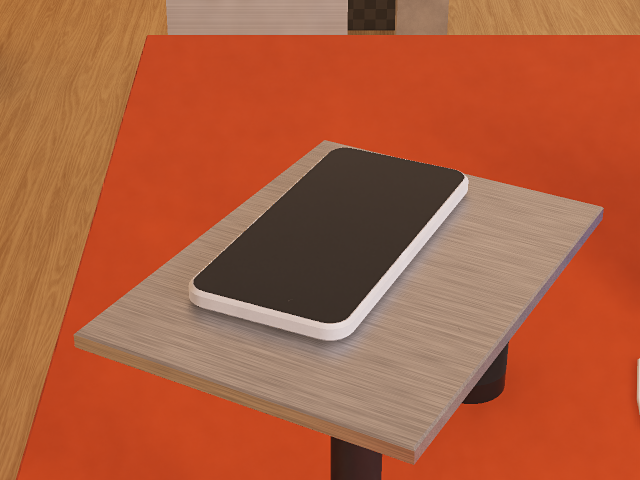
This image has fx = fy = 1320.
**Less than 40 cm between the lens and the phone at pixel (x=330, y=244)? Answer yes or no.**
no

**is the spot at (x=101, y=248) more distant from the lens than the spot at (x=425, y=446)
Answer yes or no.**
yes

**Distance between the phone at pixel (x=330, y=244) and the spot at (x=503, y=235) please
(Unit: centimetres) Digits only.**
8.2

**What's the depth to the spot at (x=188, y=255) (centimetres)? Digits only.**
57.8

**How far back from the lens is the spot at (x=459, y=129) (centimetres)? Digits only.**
124.8

